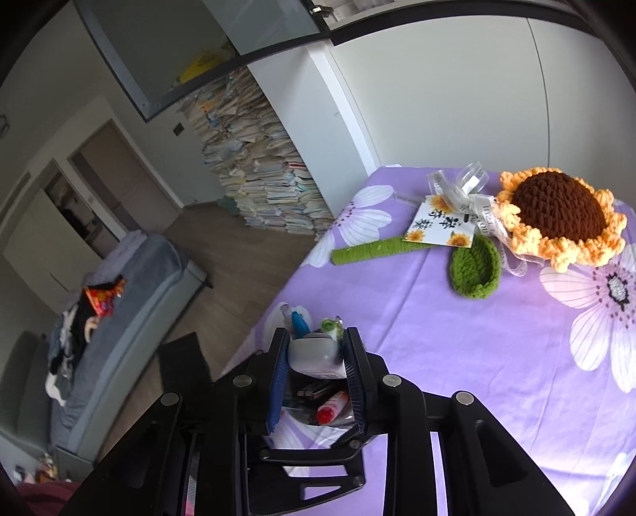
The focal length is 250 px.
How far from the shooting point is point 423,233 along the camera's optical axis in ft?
0.941

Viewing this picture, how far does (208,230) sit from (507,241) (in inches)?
93.40

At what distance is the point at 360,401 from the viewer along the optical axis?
0.230 feet

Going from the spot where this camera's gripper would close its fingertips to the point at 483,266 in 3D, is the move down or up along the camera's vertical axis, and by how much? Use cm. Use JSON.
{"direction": "up", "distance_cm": 4.2}

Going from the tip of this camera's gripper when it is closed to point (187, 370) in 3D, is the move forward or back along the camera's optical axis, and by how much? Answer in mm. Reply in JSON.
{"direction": "back", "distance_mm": 24}

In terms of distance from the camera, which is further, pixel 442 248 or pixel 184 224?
pixel 184 224

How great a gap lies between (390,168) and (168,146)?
2.713 meters

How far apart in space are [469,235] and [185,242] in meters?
2.620

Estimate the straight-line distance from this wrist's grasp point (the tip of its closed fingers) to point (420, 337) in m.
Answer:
0.158

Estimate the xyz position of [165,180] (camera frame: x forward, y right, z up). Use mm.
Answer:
(3005, -2263, 1368)

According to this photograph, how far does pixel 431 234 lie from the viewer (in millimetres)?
278

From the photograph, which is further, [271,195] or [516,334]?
[271,195]

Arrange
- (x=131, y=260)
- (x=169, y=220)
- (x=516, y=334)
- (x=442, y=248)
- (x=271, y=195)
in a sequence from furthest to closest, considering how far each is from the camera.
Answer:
1. (x=169, y=220)
2. (x=131, y=260)
3. (x=271, y=195)
4. (x=442, y=248)
5. (x=516, y=334)

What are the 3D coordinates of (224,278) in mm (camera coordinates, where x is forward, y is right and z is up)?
(1491, -582, -44)

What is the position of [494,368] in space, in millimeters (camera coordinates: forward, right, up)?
(176, 172, -93)

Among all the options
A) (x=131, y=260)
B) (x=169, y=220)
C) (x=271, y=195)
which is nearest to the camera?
(x=271, y=195)

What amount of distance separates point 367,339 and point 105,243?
13.470 feet

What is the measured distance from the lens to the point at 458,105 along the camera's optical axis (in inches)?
16.30

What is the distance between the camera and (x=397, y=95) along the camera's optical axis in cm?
48.6

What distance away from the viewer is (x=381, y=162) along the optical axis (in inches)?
27.92

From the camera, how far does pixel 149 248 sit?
1.300 meters

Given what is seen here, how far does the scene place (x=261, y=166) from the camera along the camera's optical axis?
1.119 metres

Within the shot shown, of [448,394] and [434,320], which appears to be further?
[434,320]

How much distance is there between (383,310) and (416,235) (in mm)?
103

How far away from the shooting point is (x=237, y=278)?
1416 millimetres

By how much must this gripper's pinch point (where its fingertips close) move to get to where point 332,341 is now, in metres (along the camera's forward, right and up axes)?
(-0.022, 0.006, 0.005)

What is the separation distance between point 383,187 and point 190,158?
94.74 inches
